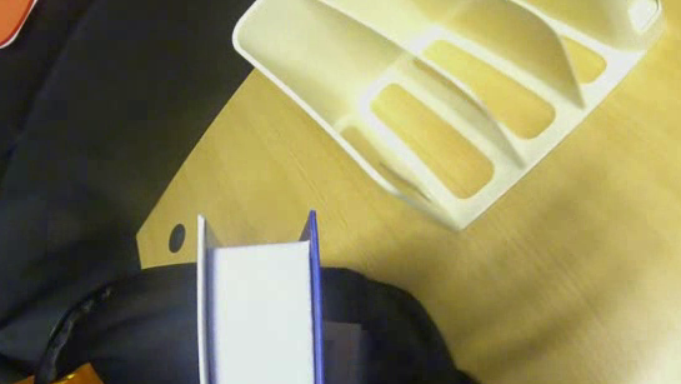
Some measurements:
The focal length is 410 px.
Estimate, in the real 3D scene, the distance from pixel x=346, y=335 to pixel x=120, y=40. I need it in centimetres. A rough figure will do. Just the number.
50
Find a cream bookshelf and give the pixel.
x=461, y=38
